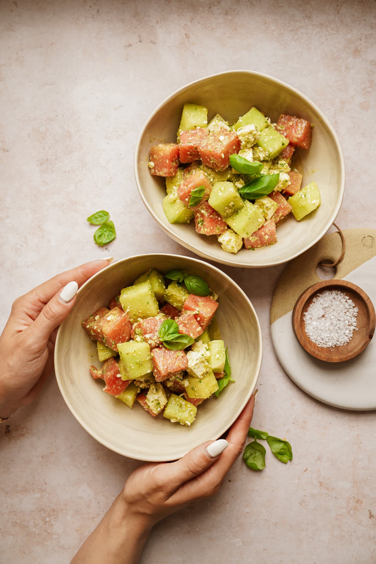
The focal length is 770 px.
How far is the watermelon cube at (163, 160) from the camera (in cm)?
72.1
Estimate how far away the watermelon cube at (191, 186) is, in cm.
70.6
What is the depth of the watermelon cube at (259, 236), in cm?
72.0
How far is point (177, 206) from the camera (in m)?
0.723
